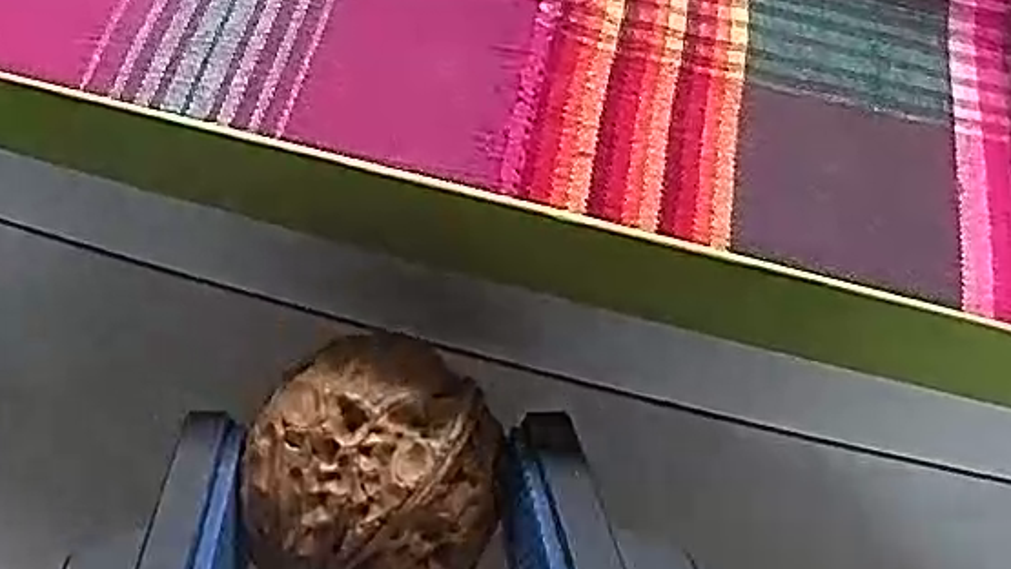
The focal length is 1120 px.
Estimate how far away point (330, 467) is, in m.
0.108
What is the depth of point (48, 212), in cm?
14.3
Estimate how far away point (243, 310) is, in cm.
14.3
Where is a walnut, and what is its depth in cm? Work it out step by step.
Pixel: (368, 467)
Edges: (241, 470), (503, 470)
Size in the image = 503 - 241 = 262 px
Real size ≈ 2.7 cm
Distance from the camera = focal length * real size / size in the image = 1120 * 2.7 / 262 = 11.5 cm
